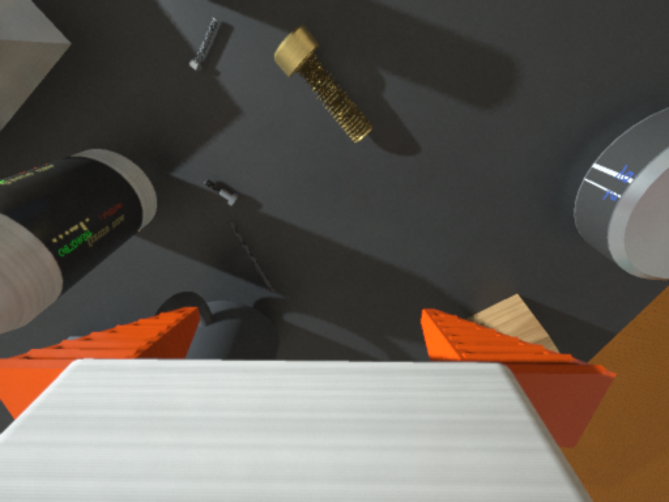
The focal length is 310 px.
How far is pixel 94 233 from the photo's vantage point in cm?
13.7

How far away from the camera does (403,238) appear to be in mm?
193

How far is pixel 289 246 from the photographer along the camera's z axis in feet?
0.649

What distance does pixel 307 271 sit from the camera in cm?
20.8

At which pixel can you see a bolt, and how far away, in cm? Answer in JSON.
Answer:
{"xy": [222, 192], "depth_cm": 17.4}

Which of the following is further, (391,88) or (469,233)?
(469,233)

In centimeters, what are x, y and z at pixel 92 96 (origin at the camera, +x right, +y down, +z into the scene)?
(-12.1, -7.7, 15.5)

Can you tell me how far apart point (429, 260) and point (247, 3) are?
0.164 m

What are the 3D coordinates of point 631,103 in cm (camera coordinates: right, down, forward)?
(14.4, -7.1, 15.1)

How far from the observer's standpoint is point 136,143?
167mm

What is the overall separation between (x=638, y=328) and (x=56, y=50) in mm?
1905

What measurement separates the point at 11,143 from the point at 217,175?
11.0cm

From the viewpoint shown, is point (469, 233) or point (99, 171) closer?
point (99, 171)

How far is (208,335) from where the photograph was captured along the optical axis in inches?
7.66

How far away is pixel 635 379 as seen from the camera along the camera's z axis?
1504mm

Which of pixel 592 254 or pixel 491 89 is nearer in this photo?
pixel 491 89

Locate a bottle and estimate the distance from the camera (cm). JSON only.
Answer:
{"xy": [64, 226], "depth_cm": 12.4}

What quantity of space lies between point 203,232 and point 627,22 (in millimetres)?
234

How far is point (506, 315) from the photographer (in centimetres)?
20.7
